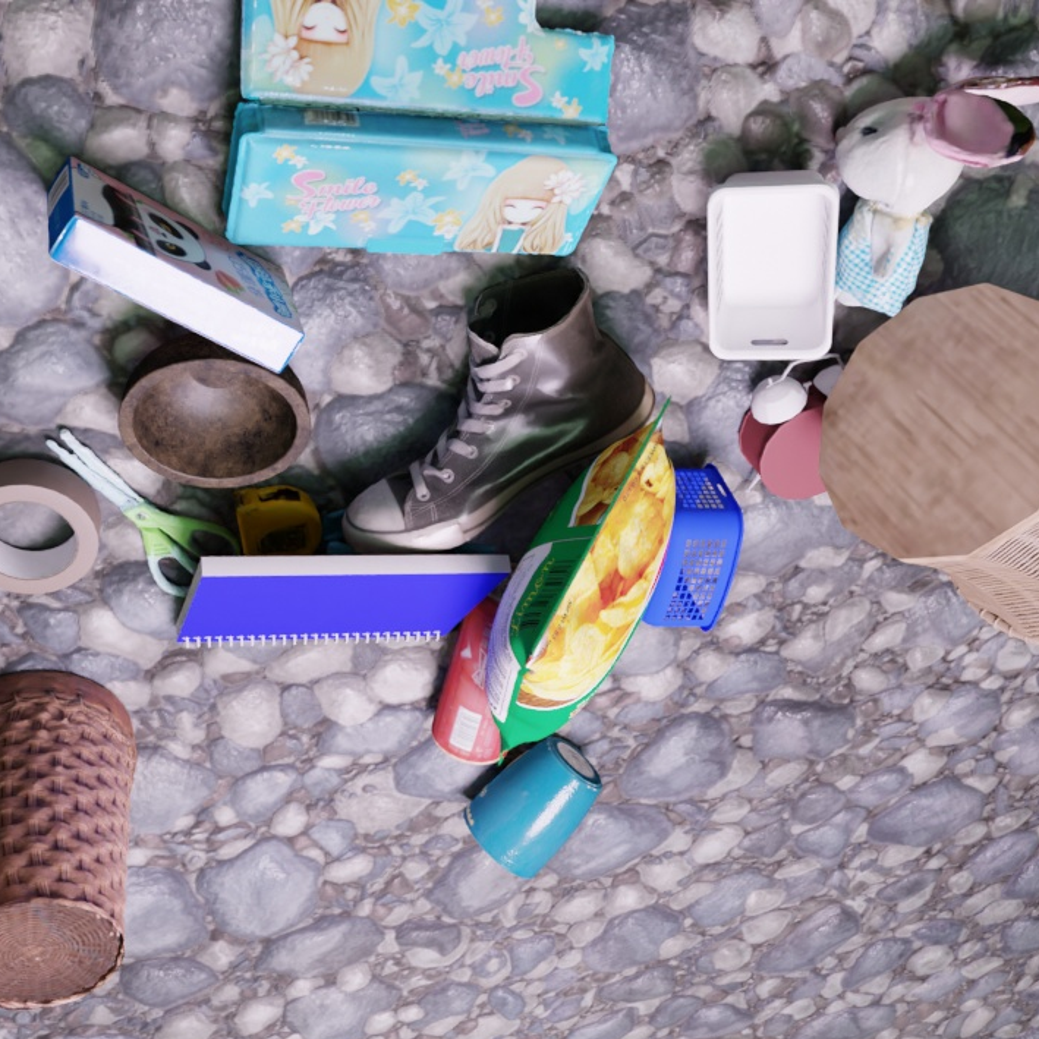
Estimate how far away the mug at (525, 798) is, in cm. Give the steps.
Endpoints: (584, 755), (488, 855)
Physical span ≈ 12.2 cm
Span in the image = √((584 - 488)² + (855 - 755)²) = 139 px
Focal length ≈ 1340 px
Distance = focal length × physical span / span in the image = 1340 × 12.2 / 139 = 117.6 cm
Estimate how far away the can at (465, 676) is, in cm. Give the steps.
Endpoints: (487, 596), (488, 764)
Physical span ≈ 13.3 cm
Span in the image = √((488 - 487)² + (764 - 596)²) = 168 px
Distance = focal length × physical span / span in the image = 1340 × 13.3 / 168 = 106.1 cm
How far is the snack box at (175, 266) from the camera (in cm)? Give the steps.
Endpoints: (46, 200), (302, 336)
Physical span ≈ 17.1 cm
Span in the image = √((302 - 46)² + (336 - 200)²) = 290 px
Distance = focal length × physical span / span in the image = 1340 × 17.1 / 290 = 79.0 cm
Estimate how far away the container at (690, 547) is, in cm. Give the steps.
Endpoints: (712, 464), (676, 627)
Physical span ≈ 12.6 cm
Span in the image = √((712 - 676)² + (627 - 464)²) = 167 px
Distance = focal length × physical span / span in the image = 1340 × 12.6 / 167 = 101.1 cm
